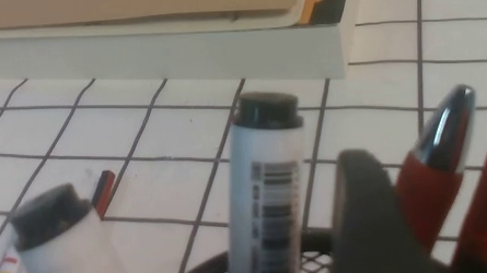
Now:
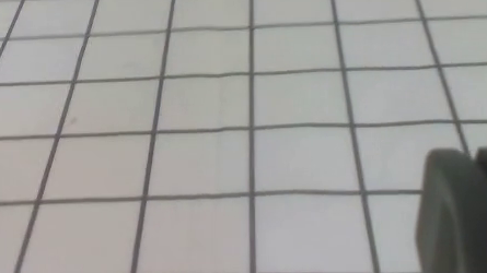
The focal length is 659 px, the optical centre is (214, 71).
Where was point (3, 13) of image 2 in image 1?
hidden
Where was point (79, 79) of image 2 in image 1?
out of view
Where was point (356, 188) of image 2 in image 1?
out of view
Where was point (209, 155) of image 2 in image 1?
out of view
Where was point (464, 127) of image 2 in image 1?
out of view
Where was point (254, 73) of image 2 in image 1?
out of view
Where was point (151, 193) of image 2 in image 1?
out of view
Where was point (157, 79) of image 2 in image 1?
out of view
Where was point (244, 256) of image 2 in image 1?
out of view
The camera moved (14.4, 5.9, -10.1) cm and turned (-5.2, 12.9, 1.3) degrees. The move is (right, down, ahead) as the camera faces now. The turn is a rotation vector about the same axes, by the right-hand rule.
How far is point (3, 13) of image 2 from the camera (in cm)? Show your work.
In image 1: hidden, so can't triangulate
Depth ≈ 40.6 cm
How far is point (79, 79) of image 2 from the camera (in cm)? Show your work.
In image 1: out of view, so can't triangulate
Depth ≈ 35.4 cm
